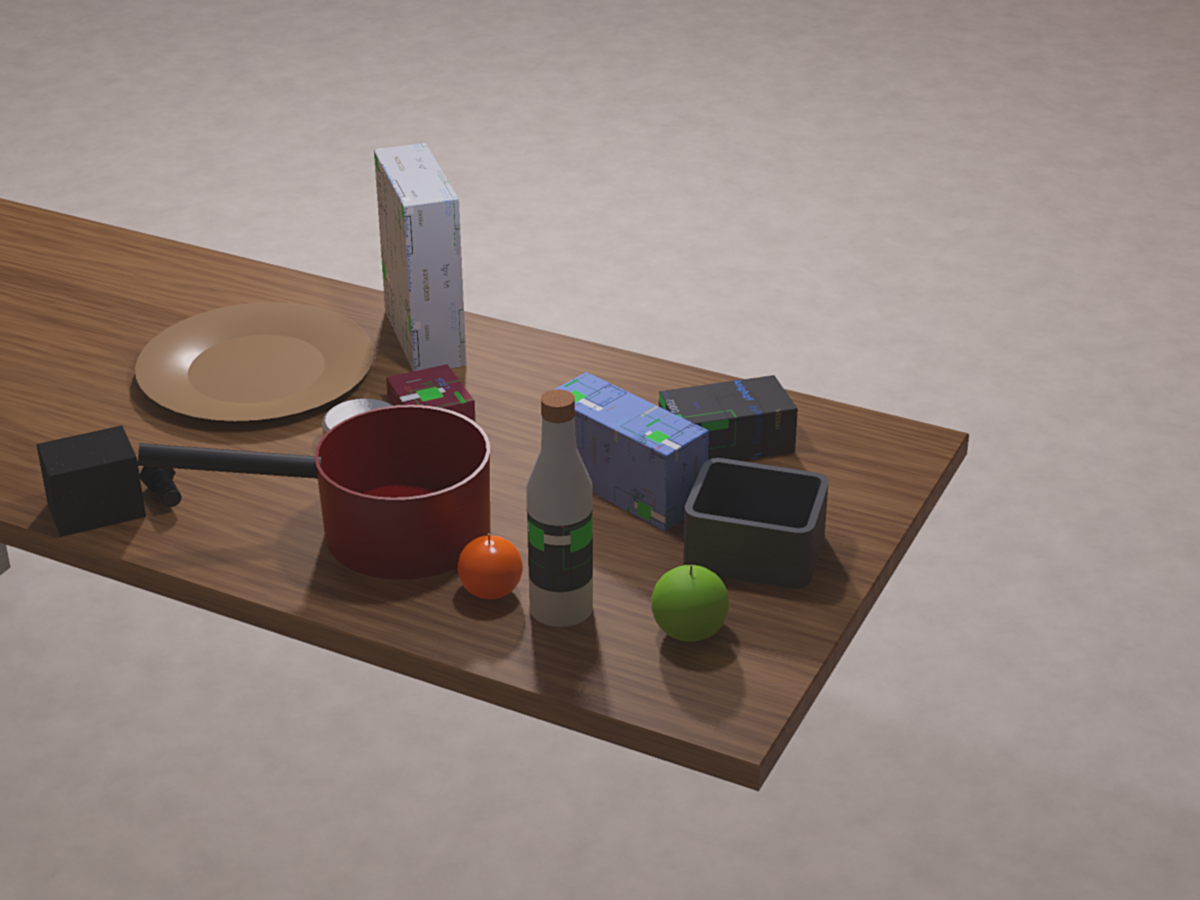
**From where this photo was taken, how far away is the spot at (485, 308)? Use a full sentence.**
From the lens, the spot at (485, 308) is about 12.2 ft away.

**Which would the camera see as farther away: the spot at (477, 263) or the spot at (388, 409)? Use a full sentence.**
Checking the spot at (477, 263) against the spot at (388, 409), the farther from the camera turns out to be the spot at (477, 263).

**How far does the bottle at (559, 520) lie from the point of view of this shot? Tell me briefly.**
The depth of the bottle at (559, 520) is 5.7 ft.

**Compute the norm of the vector from the bolt at (162, 484) to the bottle at (559, 520). Use a full sentence.**
The distance separating the bolt at (162, 484) and the bottle at (559, 520) is roughly 1.5 ft.

**Is it the spot at (319, 309) or the spot at (100, 454) that's closer to the camera? Use a full sentence.**
Comparing the spot at (319, 309) and the spot at (100, 454), the smaller distance from the camera belongs to the spot at (100, 454).

**At what distance from the camera does the bolt at (162, 484) appear? Use a full sentence.**
The camera sees the bolt at (162, 484) at a depth of 6.5 ft.

